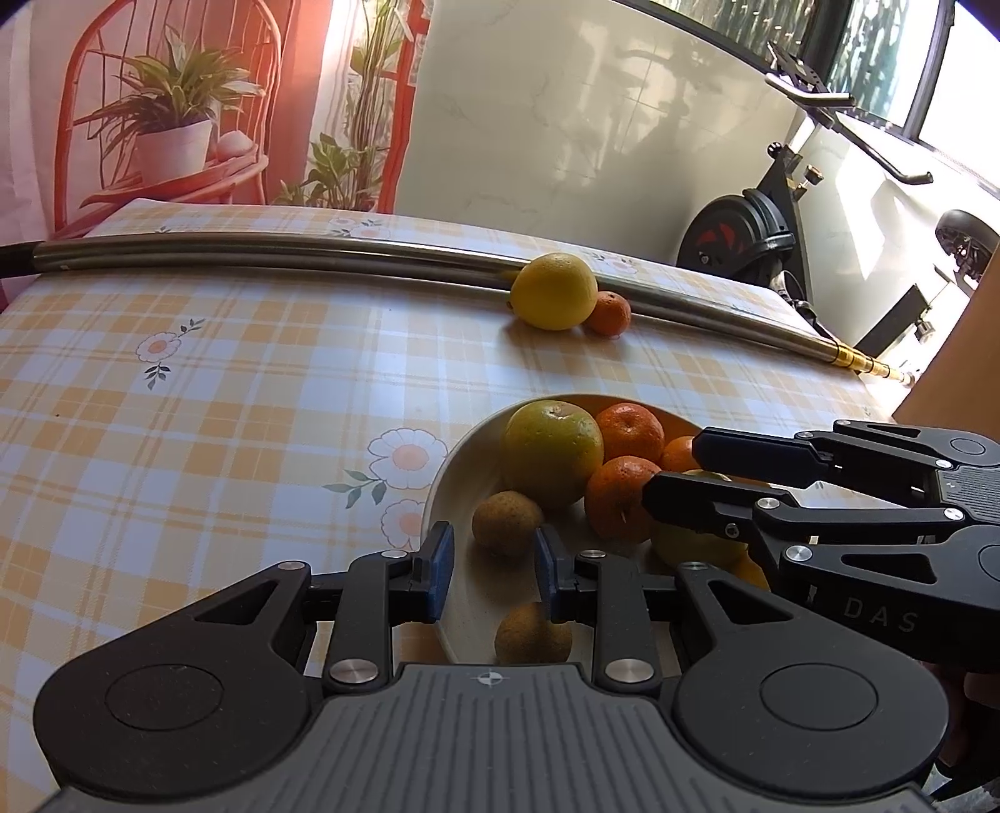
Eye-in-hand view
Prompt: Calling sorted(objects, key=lambda o: o.y) on pixel coordinates with y pointing down, which is first, the small brown kiwi near (505, 520) or the lemon near (554, 292)?
Response: The lemon

Prompt: Would it be accurate to say the small brown kiwi near (505, 520) is farther from the camera than the lemon near (554, 292)?
Response: No

